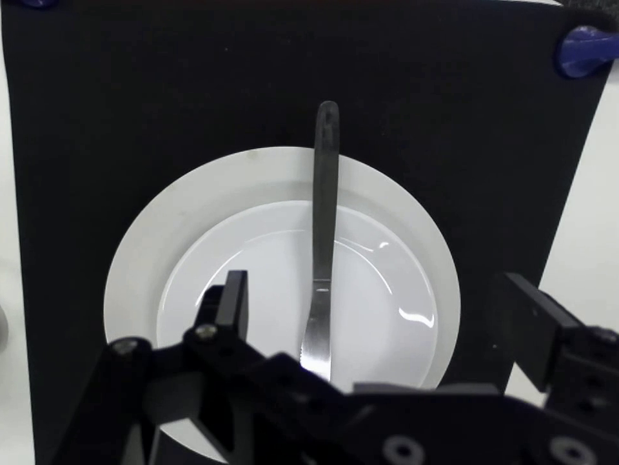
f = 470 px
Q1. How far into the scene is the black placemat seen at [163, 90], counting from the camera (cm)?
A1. 28.1 centimetres

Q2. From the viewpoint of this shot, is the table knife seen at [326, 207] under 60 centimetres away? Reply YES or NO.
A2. YES

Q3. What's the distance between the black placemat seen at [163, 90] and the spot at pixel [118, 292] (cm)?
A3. 13.0 centimetres

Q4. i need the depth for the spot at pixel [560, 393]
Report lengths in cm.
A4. 9.4 centimetres

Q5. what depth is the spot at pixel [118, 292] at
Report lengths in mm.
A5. 299 millimetres

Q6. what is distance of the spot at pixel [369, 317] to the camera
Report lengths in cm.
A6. 32.9 centimetres

